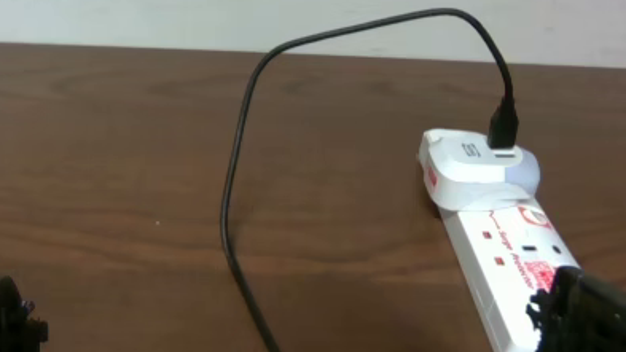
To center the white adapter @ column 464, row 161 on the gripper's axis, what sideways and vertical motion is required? right by 12.0 cm, down by 8.2 cm
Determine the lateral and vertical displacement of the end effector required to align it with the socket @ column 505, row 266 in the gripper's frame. right by 13.0 cm, down by 11.9 cm
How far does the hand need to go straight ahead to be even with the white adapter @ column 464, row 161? ~22.1 cm
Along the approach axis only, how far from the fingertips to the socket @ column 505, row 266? ~16.3 cm
